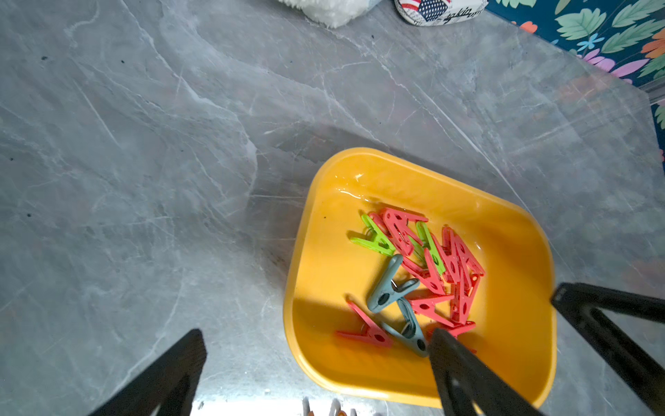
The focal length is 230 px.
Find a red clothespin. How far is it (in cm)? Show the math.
Pixel: (396, 218)
Opposite edges: (396, 247), (405, 212)
Span in pixels = √((405 − 396)² + (247 − 212)²) = 36 px
Real span ≈ 3.6 cm
Distance from the camera = focal length × real span ÷ span in pixels = 230 × 3.6 ÷ 36 = 23.0 cm
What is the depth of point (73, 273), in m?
0.174
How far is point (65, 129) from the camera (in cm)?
18.9
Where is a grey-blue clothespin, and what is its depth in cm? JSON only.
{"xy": [386, 292], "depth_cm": 22.1}
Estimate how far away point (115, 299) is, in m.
0.178
